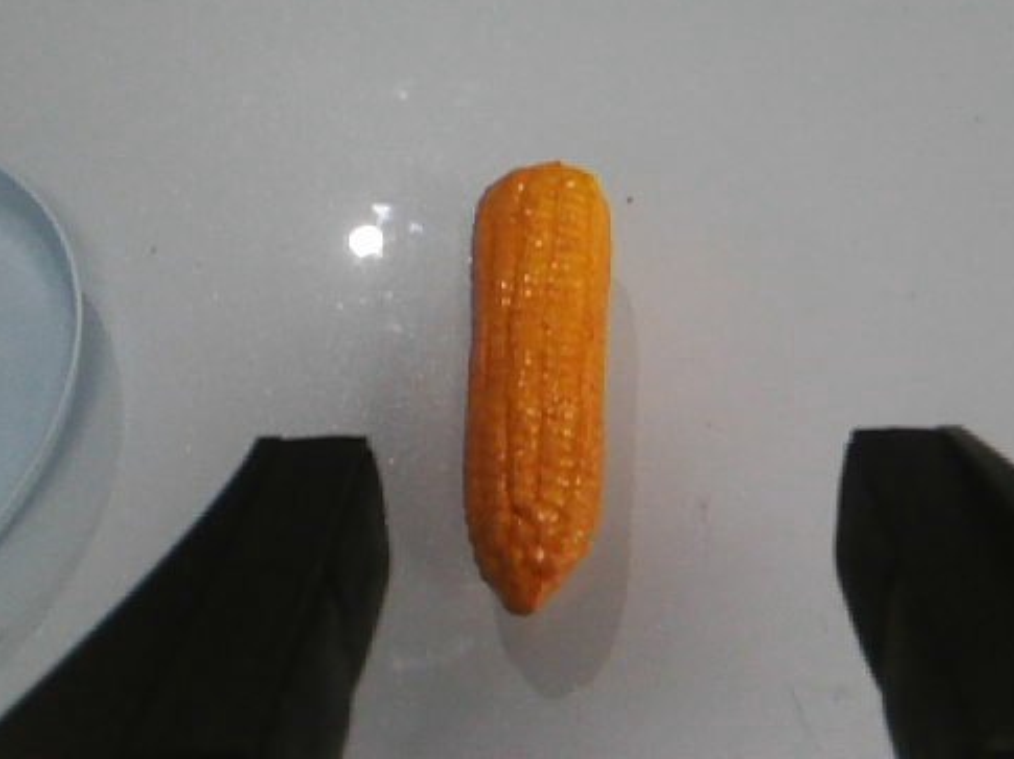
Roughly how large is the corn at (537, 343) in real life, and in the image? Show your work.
Physical span ≈ 13.0 cm
Opposite edges: (527, 611), (545, 164)
Span in pixels = sqrt((545 - 527)^2 + (611 - 164)^2) = 447 px
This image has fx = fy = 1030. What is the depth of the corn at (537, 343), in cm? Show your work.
Depth = focal length * physical span / span in pixels = 1030 * 13.0 / 447 = 30.0 cm
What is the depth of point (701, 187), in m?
0.37
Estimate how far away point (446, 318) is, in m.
0.34
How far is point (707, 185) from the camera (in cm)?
36.8
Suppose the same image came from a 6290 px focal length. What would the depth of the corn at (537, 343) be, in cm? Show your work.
Depth = focal length * physical span / span in pixels = 6290 * 13.0 / 447 = 182.9 cm
